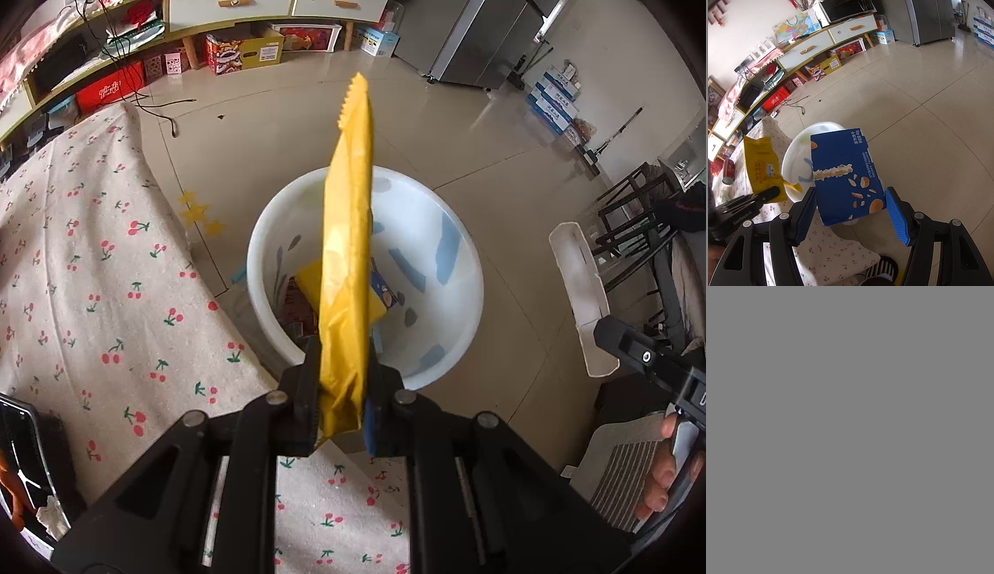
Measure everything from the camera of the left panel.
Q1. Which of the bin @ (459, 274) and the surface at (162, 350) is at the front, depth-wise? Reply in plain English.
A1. The surface at (162, 350) is the nearer one.

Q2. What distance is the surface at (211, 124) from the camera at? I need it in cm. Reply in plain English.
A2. That's 60.7 centimetres.

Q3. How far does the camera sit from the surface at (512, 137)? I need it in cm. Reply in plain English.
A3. It's roughly 111.2 centimetres from the lens.

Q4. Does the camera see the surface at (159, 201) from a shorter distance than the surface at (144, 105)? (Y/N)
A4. Y

